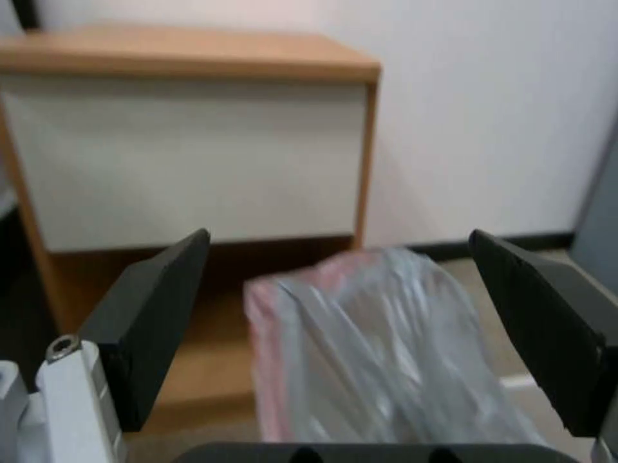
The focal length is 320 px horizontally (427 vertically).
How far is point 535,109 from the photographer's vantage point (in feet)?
2.569

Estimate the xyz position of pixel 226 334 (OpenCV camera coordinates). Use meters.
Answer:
(-0.149, 0.140, 0.558)

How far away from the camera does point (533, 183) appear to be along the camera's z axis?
0.870 meters

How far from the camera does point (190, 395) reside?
0.474m

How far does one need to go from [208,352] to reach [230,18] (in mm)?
453

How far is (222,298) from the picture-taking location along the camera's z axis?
0.619 metres

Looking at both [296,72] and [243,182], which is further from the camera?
[243,182]

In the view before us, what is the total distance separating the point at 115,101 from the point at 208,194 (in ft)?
0.358

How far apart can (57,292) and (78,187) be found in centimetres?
12.3

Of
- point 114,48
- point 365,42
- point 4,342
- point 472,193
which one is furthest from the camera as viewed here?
point 472,193

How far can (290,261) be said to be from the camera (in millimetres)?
709

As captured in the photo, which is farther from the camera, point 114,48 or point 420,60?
point 420,60

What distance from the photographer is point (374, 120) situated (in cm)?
35.8

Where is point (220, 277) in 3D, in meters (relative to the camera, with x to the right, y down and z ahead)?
(-0.189, 0.076, 0.662)

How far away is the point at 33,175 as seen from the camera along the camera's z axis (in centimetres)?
30.8

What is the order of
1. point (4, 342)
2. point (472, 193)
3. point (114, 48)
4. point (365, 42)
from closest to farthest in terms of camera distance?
1. point (114, 48)
2. point (4, 342)
3. point (365, 42)
4. point (472, 193)

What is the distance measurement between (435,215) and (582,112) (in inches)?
16.82

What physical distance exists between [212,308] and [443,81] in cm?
62.1

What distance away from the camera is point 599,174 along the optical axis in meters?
0.881

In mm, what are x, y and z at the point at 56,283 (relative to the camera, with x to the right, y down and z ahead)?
(-303, 49, 370)

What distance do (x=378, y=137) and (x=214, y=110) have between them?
1.592 ft

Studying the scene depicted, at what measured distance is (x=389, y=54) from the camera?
661mm

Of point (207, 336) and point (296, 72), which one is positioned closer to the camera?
point (296, 72)
